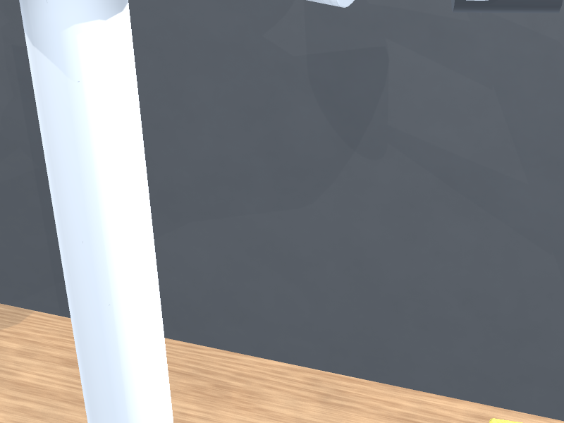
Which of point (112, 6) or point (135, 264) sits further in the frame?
point (135, 264)

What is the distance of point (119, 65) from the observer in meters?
0.662

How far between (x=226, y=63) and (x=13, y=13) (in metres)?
0.232

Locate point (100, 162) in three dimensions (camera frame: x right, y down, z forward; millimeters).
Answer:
(-93, -25, 685)

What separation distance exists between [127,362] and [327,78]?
584 millimetres

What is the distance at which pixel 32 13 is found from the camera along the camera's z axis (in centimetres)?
64.0

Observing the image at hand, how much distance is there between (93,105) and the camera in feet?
2.181

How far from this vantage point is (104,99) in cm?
66.5

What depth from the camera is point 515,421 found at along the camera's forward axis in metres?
1.046

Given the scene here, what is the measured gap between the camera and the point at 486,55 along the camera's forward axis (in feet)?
4.017

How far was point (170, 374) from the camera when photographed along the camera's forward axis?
3.711ft

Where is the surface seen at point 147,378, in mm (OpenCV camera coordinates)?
(-79, 98, 785)

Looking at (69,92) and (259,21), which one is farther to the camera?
(259,21)

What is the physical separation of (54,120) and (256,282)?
83.5 centimetres

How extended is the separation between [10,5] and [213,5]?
0.739 feet

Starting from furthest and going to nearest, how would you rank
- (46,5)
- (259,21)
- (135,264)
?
(259,21)
(135,264)
(46,5)

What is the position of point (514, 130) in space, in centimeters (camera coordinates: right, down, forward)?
(22.0, -7.7, 126.5)

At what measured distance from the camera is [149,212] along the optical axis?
2.398ft

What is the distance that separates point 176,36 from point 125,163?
0.645 metres

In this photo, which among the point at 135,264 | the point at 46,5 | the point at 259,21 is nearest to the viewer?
the point at 46,5

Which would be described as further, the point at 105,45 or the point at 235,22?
the point at 235,22

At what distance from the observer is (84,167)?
686 millimetres

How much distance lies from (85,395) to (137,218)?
14.2cm
